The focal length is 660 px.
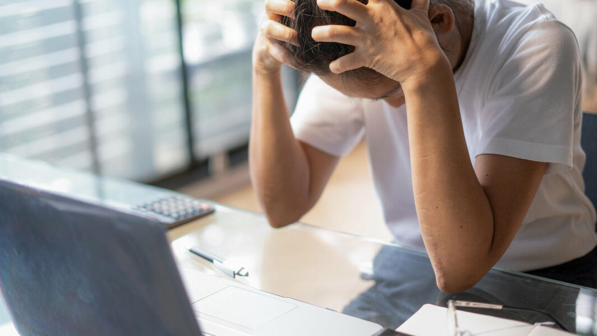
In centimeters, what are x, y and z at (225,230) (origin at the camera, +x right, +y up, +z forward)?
(-11, -10, 103)

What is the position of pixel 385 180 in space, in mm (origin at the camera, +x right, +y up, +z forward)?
(150, -21, 1131)

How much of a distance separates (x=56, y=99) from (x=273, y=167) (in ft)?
4.52

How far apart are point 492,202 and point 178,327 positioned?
44cm

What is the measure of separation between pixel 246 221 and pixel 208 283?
23cm

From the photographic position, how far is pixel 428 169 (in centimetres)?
79

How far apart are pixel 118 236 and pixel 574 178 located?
2.42 ft

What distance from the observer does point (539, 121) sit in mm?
828

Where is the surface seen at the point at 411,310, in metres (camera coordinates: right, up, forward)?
(0.13, -0.17, 0.77)

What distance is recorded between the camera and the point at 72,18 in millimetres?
2162

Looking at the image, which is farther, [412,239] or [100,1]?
[100,1]

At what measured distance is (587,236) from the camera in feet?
3.31

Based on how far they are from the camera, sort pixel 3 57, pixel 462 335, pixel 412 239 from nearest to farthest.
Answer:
1. pixel 462 335
2. pixel 412 239
3. pixel 3 57

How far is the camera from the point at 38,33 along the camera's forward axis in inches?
82.4

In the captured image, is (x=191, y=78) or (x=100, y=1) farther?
(x=191, y=78)

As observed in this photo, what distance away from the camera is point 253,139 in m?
1.09

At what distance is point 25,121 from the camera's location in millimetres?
2136

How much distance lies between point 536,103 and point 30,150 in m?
1.80

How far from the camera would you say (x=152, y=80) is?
8.13 ft

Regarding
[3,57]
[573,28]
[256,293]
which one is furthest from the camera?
[573,28]

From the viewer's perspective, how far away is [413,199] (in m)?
1.10

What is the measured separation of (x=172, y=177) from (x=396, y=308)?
6.45ft
